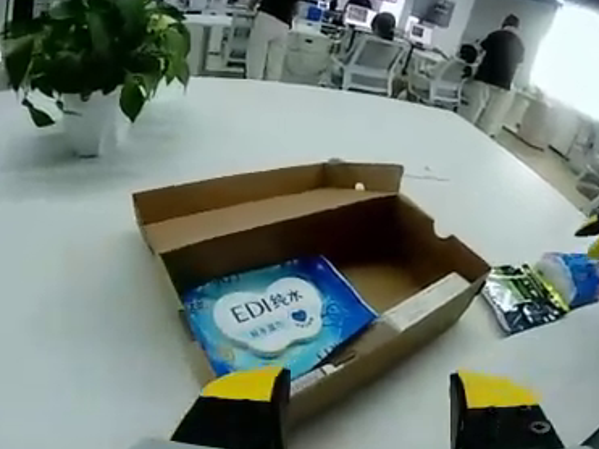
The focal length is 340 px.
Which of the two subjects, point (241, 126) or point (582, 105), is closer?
point (241, 126)

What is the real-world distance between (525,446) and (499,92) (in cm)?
380.2

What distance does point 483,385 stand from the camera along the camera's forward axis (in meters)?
0.085

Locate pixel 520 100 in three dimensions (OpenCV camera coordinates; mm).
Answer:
(2860, -1668, 3587)

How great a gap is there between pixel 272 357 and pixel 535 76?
5.399m

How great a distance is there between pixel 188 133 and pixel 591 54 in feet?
16.482

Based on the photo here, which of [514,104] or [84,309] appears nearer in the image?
[84,309]

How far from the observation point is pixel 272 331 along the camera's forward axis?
0.963 ft

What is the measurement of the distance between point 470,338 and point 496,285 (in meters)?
0.120

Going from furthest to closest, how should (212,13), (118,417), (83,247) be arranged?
(212,13)
(83,247)
(118,417)

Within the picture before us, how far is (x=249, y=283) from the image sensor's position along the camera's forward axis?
12.97 inches

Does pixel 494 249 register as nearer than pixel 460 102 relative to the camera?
Yes

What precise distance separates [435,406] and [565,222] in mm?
650

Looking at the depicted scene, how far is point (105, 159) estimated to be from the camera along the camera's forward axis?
0.541 metres

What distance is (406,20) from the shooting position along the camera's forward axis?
122.64 inches

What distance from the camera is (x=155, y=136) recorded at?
632 millimetres

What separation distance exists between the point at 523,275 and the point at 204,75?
339.9 centimetres

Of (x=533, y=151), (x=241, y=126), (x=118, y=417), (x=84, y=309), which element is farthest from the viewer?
(x=533, y=151)

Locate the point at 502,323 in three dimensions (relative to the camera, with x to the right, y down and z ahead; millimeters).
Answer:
(249, 129, 357)

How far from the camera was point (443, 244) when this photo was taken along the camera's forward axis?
36.0 centimetres

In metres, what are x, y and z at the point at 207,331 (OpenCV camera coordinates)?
(-0.081, 0.090, 0.274)

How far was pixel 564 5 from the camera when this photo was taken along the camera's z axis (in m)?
3.040

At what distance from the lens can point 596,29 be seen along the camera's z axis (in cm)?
266.1
